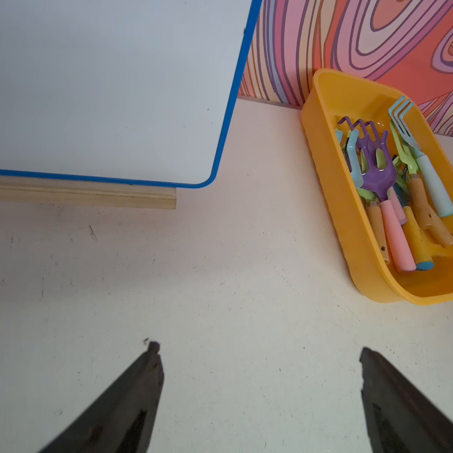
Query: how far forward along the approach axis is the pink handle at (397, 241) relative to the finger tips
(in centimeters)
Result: around 26.0 centimeters
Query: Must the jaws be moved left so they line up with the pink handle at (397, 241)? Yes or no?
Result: no
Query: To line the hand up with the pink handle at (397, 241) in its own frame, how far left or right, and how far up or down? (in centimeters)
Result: right: 20.6 centimeters; down: 10.4 centimeters
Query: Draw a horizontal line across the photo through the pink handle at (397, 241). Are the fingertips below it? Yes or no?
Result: yes
